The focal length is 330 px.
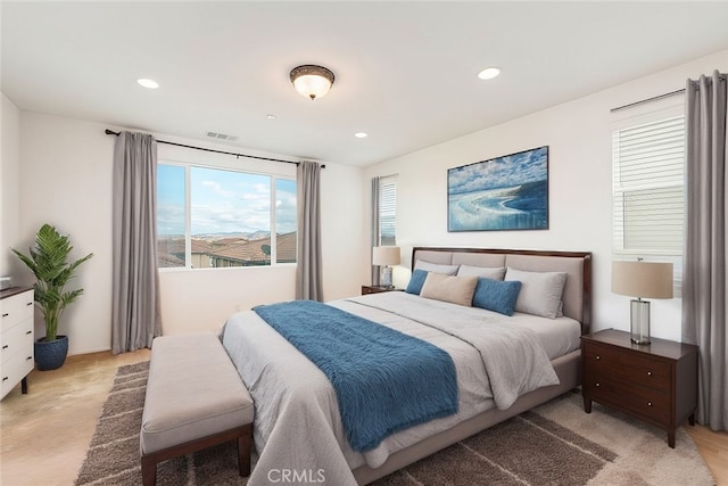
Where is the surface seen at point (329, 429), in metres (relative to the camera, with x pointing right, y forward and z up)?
(-0.16, 1.50, -0.85)

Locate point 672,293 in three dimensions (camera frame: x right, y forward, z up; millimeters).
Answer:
(2121, 2262, -344)

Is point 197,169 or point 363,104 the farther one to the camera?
point 197,169

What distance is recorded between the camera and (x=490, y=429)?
2.29 meters

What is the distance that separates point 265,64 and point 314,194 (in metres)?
2.86

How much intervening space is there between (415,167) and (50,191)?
445 centimetres

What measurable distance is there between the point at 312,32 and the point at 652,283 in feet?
9.23

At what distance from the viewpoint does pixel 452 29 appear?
2.08 metres

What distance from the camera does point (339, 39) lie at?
217 cm

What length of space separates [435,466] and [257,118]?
11.7 ft

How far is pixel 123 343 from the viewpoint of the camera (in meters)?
3.83

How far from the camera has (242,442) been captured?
1.78 meters

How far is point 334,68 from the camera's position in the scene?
2.55m

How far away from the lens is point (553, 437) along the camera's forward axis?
219 cm

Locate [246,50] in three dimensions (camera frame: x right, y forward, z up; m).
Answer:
(-0.83, 2.31, 1.35)

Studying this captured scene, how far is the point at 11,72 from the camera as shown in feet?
8.66

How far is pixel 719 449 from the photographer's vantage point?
2080mm

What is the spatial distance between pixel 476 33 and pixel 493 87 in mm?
839

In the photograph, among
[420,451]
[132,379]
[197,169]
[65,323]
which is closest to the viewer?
[420,451]

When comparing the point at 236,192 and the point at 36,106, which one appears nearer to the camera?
the point at 36,106

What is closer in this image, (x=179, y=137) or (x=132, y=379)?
(x=132, y=379)

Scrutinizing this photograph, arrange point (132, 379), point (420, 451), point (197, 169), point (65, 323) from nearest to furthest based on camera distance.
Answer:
point (420, 451)
point (132, 379)
point (65, 323)
point (197, 169)

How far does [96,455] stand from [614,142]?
446 cm
